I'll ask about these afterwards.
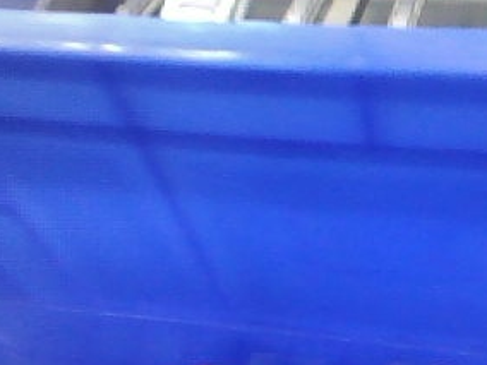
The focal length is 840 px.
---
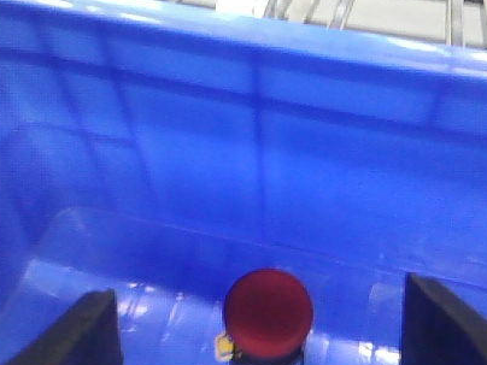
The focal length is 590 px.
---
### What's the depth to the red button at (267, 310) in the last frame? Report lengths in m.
The red button at (267, 310) in the last frame sits about 0.241 meters away.

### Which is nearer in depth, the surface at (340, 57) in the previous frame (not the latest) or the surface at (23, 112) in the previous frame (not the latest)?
Going with the surface at (340, 57) in the previous frame (not the latest).

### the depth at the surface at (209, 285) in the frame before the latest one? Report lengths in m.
The camera is 0.307 meters from the surface at (209, 285) in the frame before the latest one.

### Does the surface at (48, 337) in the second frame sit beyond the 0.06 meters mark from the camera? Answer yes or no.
yes

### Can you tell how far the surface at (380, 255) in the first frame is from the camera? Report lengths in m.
The camera is 0.261 meters from the surface at (380, 255) in the first frame.

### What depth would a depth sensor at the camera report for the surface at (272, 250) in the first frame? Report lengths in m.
Somewhere near 0.275 meters.

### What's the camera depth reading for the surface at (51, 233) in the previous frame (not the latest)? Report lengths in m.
I'd estimate 0.302 meters.

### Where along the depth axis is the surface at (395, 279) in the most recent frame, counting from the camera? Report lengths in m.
0.316 meters.

